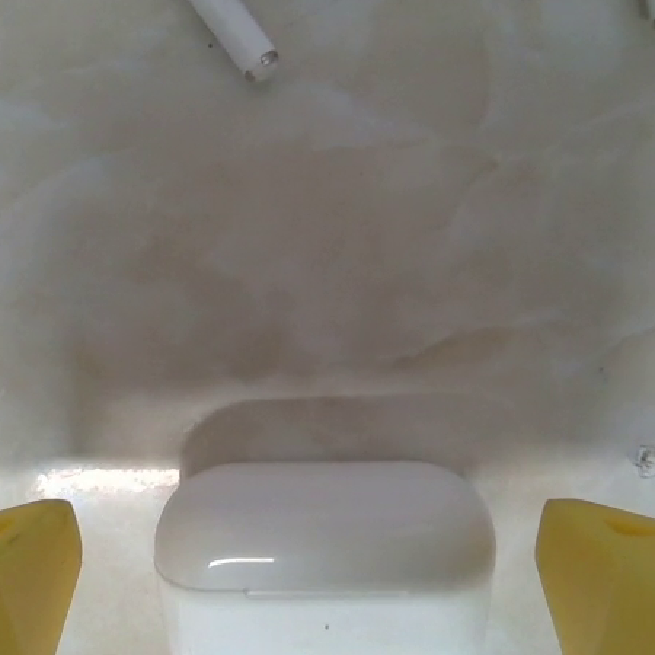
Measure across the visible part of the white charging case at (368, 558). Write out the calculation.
Physical size ≈ 5.8 cm
Endpoints: (155, 558), (494, 558)
Size in the image = 494 − 155 = 339 px
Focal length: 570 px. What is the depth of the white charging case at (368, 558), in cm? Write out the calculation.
Depth = focal length × physical size ÷ size in the image = 570 × 5.8 ÷ 339 = 9.8 cm
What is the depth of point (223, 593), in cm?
9.4
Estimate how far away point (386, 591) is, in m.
0.092
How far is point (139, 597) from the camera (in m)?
0.117
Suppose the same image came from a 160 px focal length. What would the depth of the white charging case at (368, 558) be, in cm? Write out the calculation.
Depth = focal length × physical size ÷ size in the image = 160 × 5.8 ÷ 339 = 2.7 cm
